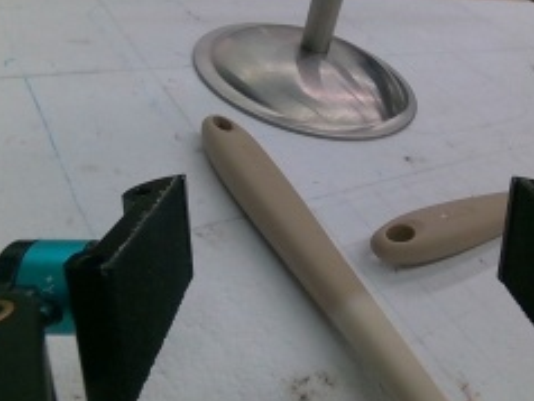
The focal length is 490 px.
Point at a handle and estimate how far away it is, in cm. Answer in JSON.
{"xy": [259, 187], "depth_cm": 19.8}
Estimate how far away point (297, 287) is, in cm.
18.2
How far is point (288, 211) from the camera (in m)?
0.189
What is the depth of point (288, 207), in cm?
19.1
